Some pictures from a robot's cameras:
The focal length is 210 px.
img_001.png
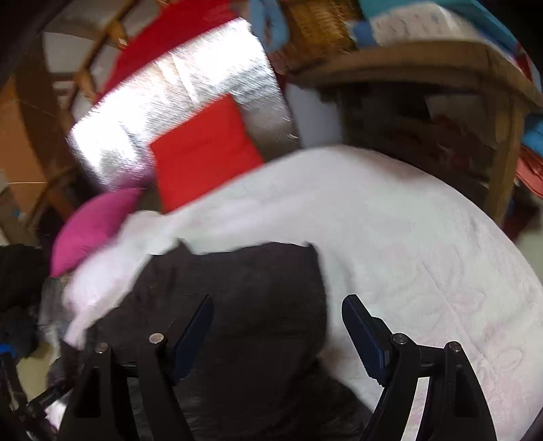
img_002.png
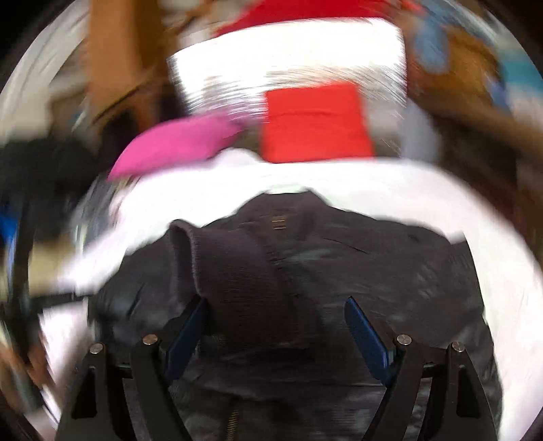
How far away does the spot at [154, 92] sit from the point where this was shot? 64.6 cm.
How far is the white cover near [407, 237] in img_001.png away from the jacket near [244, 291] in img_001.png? 21.0 cm.
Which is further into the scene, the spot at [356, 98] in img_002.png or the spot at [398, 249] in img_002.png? The spot at [356, 98] in img_002.png.
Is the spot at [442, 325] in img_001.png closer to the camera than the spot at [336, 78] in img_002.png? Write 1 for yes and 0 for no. 1
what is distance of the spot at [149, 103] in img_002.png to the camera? 64.6 cm.
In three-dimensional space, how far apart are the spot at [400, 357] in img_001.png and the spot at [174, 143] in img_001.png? 85.7 cm.
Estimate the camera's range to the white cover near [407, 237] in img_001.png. 22.6 cm.
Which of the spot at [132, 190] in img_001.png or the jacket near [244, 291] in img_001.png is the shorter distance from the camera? The jacket near [244, 291] in img_001.png.
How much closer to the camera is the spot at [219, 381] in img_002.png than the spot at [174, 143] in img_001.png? 53.4 cm.
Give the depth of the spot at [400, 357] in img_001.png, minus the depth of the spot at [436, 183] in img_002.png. -33.3 cm.
